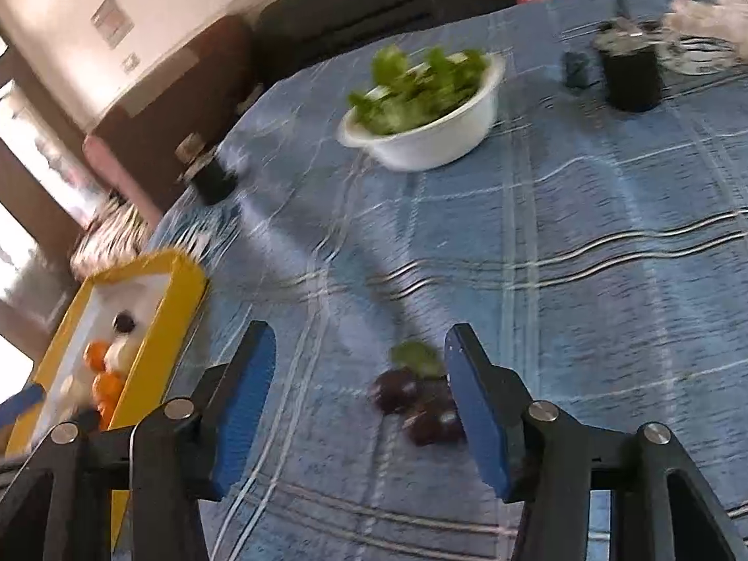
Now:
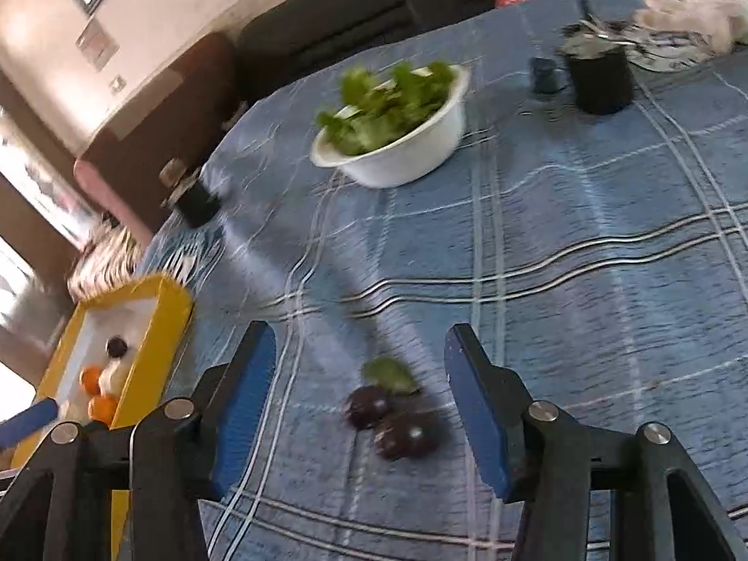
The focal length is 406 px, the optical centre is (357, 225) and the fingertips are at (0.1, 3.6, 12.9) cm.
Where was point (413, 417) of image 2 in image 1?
[443, 402]
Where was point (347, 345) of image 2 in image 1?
[374, 327]
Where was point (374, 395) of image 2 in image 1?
[402, 379]
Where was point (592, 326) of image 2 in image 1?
[625, 316]
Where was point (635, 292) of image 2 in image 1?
[667, 285]
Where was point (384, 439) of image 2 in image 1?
[413, 424]
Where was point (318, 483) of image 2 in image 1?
[340, 468]
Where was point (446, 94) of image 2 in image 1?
[479, 81]
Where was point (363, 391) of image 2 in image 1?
[390, 374]
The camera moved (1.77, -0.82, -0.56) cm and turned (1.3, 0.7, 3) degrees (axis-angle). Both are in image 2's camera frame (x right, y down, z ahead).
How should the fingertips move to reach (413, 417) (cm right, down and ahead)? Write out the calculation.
In image 1: (443, 402)
Lens distortion: too large to triangulate
Depth by eye ≈ 18.6 cm
Right of the camera ≈ 2.8 cm
Down from the camera ≈ 9.6 cm
Offset = (right, down, depth) − fingertips = (2.8, 9.6, 18.6) − (0.1, 3.6, 12.9) = (2.7, 6.0, 5.7) cm
Is that point where the fingertips would close? no
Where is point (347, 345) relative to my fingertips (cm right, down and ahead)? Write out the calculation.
In image 1: (374, 327)
Lens distortion: small
With the camera's turn undone = (374, 327) rotated by (-1.3, -0.7, -3) degrees = (375, 336)
Disparity in x = 375 − 347 = 28 px
Pixels from centre = 375 − 357 = 18 px
Depth = (focal length × move right − pixels from centre × move ahead) / disparity = (406 × 1.77 − 18 × (-0.56)) / 28 = (718.62 − (-10.08)) / 28 = 728.7 / 28 = 26.0 cm
Right of the camera ≈ -0.6 cm
Down from the camera ≈ 7.9 cm
Offset = (right, down, depth) − fingertips = (-0.6, 7.9, 26.0) − (0.1, 3.6, 12.9) = (-0.7, 4.3, 13.1) cm
Is that point where the fingertips would close? no
